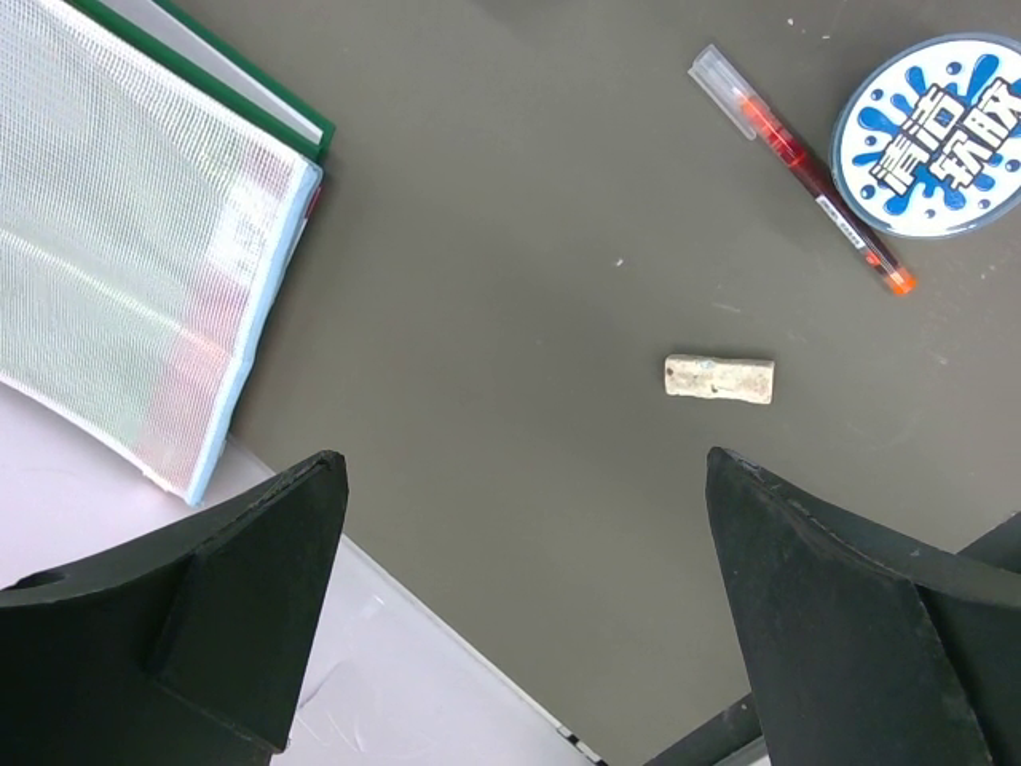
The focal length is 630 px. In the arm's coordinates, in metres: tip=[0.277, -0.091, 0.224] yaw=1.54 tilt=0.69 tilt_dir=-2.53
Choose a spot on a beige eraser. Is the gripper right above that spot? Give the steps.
Beige eraser: at (718, 379)
Going straight down, the gripper lands at: (701, 302)
Offset right in the picture ~ 0.013 m
Offset up in the picture ~ -0.038 m
Picture right, in the arm's axes = (cos(yaw), sin(yaw)) = (cos(1.54), sin(1.54)) = (0.031, 1.000)
Picture up, in the arm's axes = (-sin(yaw), cos(yaw)) = (-1.000, 0.031)
Move = offset right * picture right + offset up * picture up = 0.013 * (0.031, 1.000) + (-0.038) * (-1.000, 0.031) = (0.038, 0.012) m
Target = tip + move = (0.277, -0.091) + (0.038, 0.012) = (0.315, -0.079) m
Distance to move = sqrt(0.038**2 + 0.012**2) = 0.040 m
Lined up (within 0.02 m)? 0.040 >= 0.02, so no
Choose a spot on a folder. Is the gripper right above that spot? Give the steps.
Folder: at (145, 240)
Going straight down, the gripper lands at: (701, 302)
Offset right in the picture ~ -0.353 m
Offset up in the picture ~ 0.023 m
Picture right, in the arm's axes = (cos(yaw), sin(yaw)) = (cos(1.54), sin(1.54)) = (0.031, 1.000)
Picture up, in the arm's axes = (-sin(yaw), cos(yaw)) = (-1.000, 0.031)
Move = offset right * picture right + offset up * picture up = -0.353 * (0.031, 1.000) + 0.023 * (-1.000, 0.031) = (-0.034, -0.352) m
Target = tip + move = (0.277, -0.091) + (-0.034, -0.352) = (0.243, -0.443) m
Distance to move = sqrt((-0.034)**2 + (-0.352)**2) = 0.354 m
Lined up (within 0.02 m)? 0.354 >= 0.02, so no
